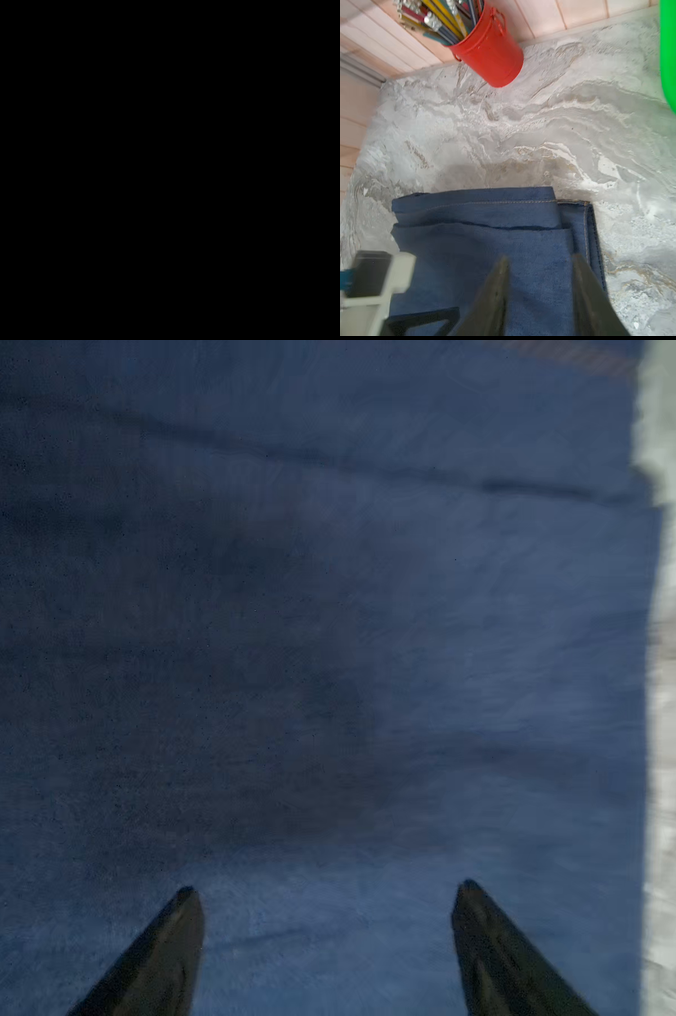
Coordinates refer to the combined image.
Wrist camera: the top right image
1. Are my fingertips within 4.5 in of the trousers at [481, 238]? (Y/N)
N.
